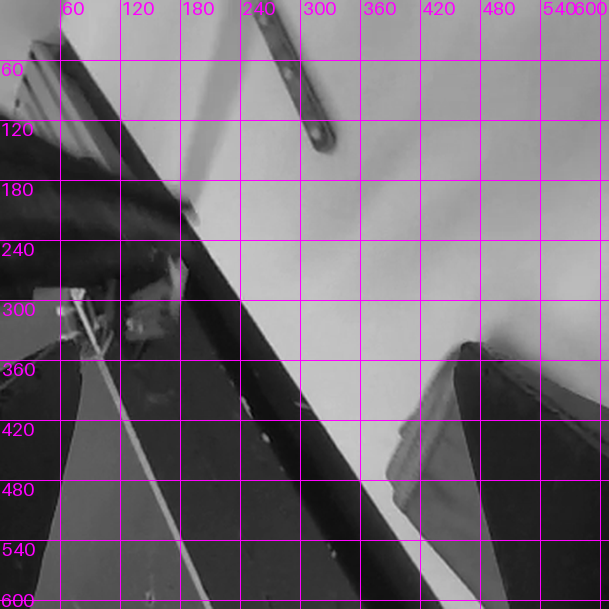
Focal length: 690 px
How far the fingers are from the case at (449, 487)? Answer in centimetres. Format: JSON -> {"result_cm": 16.9}
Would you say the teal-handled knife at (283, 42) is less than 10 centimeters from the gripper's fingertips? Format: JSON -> {"result": false}
